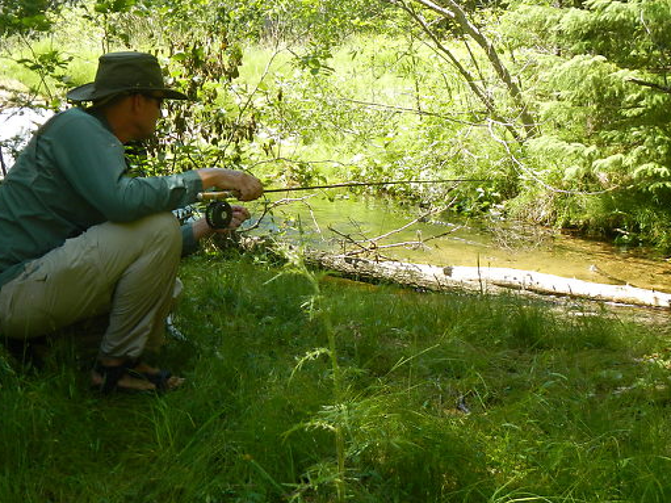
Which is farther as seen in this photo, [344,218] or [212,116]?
[344,218]

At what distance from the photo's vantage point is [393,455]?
2372mm

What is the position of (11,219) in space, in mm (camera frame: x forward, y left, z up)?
(2818, 1279, 126)

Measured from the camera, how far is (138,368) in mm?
2961

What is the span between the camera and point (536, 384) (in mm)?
3222

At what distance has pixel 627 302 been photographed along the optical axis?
246 inches

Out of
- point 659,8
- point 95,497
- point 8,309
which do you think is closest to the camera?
point 95,497

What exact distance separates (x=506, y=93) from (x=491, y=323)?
647 centimetres

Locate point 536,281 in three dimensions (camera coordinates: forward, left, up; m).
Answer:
(6.50, -1.85, -0.28)

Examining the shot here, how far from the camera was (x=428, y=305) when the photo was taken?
447 centimetres

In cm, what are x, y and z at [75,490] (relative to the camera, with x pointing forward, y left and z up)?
(213, 77, -71)

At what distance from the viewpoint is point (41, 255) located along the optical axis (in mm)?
2820

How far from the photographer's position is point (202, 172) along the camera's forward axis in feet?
9.69

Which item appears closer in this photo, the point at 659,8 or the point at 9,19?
the point at 9,19

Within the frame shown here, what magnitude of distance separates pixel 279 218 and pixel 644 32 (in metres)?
4.98

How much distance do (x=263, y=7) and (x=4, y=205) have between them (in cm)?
498

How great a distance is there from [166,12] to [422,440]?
5.26 metres

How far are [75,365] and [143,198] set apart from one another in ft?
2.45

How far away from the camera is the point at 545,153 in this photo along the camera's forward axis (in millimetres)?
8835

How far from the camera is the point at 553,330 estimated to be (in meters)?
4.07

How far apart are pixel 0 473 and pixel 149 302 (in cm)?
85

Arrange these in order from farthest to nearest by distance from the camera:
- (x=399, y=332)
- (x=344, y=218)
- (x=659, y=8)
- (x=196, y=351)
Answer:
1. (x=344, y=218)
2. (x=659, y=8)
3. (x=399, y=332)
4. (x=196, y=351)

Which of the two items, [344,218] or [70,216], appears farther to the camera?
[344,218]
